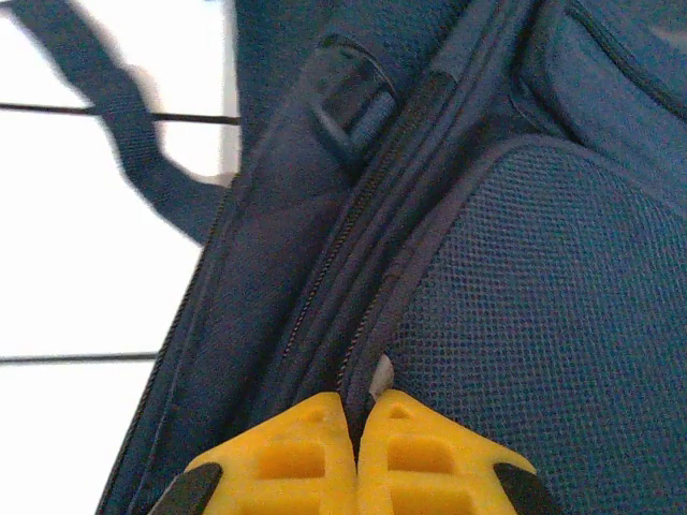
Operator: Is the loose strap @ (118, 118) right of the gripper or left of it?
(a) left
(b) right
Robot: (a) left
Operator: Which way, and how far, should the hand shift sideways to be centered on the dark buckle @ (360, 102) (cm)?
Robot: Right 0.3 centimetres
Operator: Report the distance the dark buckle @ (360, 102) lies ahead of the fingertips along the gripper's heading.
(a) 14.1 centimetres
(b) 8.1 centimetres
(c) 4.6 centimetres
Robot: (b) 8.1 centimetres
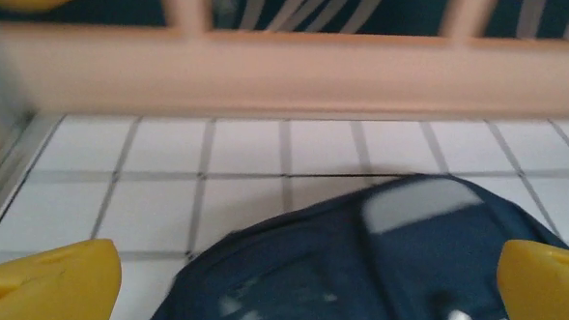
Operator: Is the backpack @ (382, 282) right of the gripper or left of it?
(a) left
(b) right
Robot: (b) right
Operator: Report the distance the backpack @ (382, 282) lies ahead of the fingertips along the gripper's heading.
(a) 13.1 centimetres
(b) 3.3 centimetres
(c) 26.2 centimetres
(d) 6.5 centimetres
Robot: (a) 13.1 centimetres
